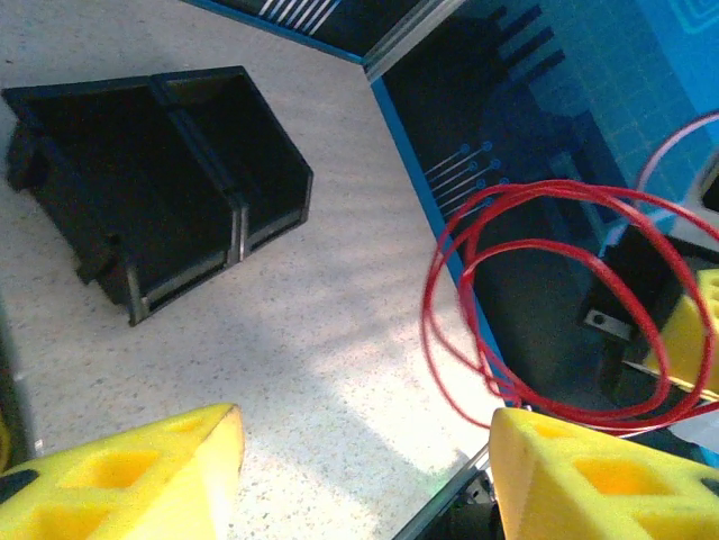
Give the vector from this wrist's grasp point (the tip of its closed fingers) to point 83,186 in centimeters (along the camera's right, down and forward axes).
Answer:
(-19.8, -9.3, 21.6)

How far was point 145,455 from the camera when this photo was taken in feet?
0.235

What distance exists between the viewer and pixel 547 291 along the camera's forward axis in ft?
2.447

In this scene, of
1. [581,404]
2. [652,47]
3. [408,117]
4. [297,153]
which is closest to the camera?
[297,153]

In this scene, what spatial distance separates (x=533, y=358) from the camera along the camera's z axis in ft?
2.546

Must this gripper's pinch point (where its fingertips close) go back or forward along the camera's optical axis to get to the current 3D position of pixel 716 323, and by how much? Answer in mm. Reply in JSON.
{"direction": "forward", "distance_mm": 78}

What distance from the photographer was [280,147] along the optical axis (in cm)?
48.8

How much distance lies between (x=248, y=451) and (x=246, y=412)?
35 mm

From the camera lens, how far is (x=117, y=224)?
390 mm

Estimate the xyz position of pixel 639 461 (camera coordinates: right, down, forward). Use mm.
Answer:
(44, 30, 68)

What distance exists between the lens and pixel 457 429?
2.065 ft

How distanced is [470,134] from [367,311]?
1.362 ft

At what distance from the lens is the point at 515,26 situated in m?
0.725

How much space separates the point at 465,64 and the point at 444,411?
599 millimetres

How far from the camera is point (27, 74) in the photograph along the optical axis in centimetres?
38.9

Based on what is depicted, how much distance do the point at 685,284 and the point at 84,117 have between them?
0.429 meters

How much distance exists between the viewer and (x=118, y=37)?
0.473m

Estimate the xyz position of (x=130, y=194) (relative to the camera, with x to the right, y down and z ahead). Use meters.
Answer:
(-0.216, -0.071, 0.410)

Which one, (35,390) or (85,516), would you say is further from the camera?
(35,390)

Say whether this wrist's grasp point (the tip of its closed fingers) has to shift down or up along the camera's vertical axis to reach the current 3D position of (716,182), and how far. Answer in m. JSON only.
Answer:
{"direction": "up", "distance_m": 0.074}

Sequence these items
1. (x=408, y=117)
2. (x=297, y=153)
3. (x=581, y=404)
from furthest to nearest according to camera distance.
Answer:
1. (x=408, y=117)
2. (x=581, y=404)
3. (x=297, y=153)

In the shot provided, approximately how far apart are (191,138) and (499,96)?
1.866 feet

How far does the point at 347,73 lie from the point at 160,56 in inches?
14.84

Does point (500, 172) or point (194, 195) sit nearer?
point (194, 195)

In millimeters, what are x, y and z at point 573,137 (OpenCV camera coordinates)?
(341, -210, 693)

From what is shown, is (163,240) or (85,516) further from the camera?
(163,240)

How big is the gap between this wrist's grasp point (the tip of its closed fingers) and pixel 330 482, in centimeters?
40.2
